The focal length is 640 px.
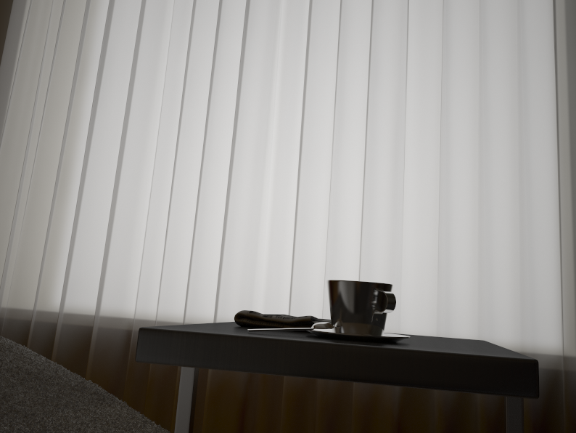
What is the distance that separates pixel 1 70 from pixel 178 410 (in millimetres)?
1900

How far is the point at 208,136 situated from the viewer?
6.92ft

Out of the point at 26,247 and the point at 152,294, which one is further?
the point at 26,247

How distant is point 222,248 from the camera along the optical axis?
79.8 inches

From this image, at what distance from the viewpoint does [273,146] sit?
209 centimetres

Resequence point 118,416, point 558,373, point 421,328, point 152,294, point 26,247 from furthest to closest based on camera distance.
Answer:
point 26,247
point 152,294
point 421,328
point 558,373
point 118,416

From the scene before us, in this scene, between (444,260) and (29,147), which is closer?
(444,260)

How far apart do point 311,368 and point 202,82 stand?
5.10 feet

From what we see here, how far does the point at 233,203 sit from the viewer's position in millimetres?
2045

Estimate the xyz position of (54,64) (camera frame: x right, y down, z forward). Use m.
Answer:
(-0.88, -0.57, 2.37)

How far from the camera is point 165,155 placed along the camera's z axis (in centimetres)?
218

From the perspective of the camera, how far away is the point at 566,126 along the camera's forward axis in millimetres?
1756

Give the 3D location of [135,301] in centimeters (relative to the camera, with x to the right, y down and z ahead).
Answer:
(-51, 28, 217)

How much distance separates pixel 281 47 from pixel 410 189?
655 mm

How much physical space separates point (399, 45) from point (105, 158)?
1091 mm

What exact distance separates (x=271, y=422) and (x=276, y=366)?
1198 millimetres

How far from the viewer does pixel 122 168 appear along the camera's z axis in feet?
7.21

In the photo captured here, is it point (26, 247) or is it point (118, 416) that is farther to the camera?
point (26, 247)

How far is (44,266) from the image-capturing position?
224 centimetres

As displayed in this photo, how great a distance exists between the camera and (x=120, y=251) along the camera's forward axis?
7.07 ft

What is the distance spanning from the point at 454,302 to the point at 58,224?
1.36 metres

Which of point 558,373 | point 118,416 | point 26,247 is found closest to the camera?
point 118,416

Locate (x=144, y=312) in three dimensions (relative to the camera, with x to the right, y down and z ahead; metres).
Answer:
(-0.46, 0.30, 2.11)
